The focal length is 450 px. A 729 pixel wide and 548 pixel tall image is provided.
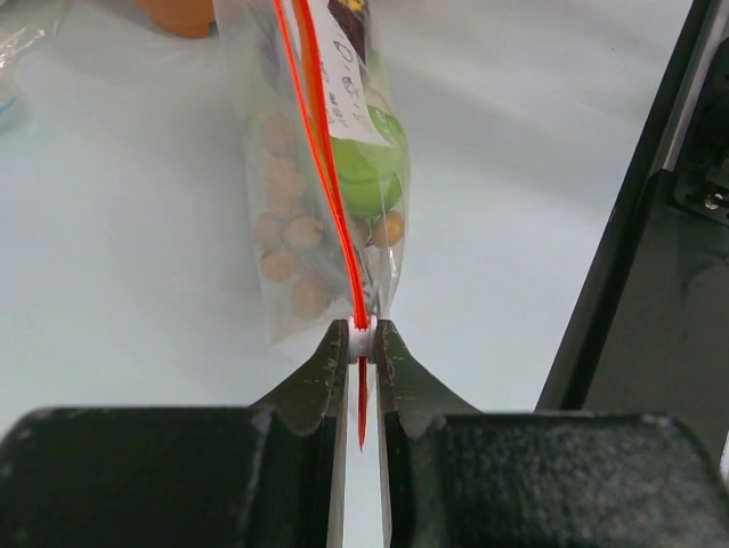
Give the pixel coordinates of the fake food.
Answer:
[367,183]

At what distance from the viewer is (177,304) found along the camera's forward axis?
1.207ft

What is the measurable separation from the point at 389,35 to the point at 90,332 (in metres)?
0.381

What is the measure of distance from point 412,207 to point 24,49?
38.5 cm

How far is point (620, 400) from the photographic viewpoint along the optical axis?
36.8 cm

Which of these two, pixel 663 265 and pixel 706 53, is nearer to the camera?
pixel 663 265

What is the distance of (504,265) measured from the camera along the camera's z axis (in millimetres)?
392

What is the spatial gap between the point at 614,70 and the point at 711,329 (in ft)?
0.873

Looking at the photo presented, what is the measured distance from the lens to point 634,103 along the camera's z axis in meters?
0.436

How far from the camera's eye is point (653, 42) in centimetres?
45.3

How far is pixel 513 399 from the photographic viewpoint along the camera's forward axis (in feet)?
1.207

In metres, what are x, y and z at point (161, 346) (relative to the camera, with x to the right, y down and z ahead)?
(-0.164, 0.058, 0.360)

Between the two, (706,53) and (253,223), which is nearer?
(253,223)

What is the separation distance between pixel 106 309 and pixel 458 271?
0.295 meters

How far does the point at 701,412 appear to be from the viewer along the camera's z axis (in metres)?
0.368

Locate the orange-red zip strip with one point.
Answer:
[323,148]

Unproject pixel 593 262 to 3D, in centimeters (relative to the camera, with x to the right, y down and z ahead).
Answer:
(20.8, -1.2, 40.2)

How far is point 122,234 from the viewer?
378 millimetres
